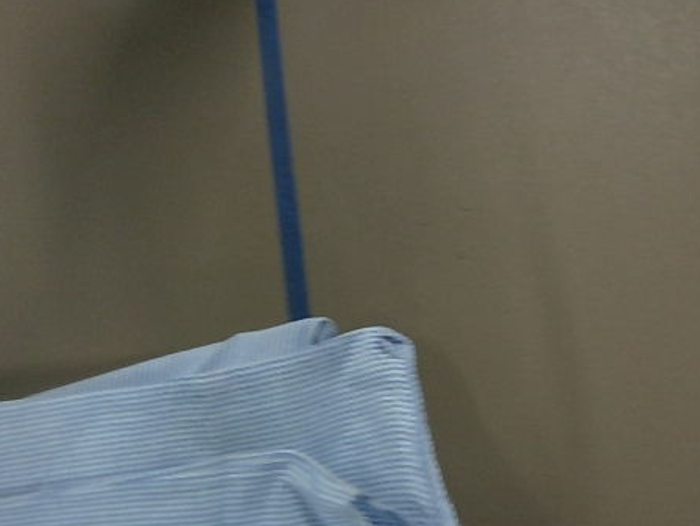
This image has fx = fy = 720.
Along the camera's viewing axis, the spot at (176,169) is 34.0 centimeters out.
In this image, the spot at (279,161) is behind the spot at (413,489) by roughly 4.8 centimeters.
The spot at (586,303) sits 29.6 centimeters from the camera.
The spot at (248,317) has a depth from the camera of 32.2 centimeters.
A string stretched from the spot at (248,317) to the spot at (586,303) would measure 14.6 centimeters.
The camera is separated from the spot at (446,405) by 30.0 centimeters.
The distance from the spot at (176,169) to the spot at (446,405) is 16.3 centimeters.
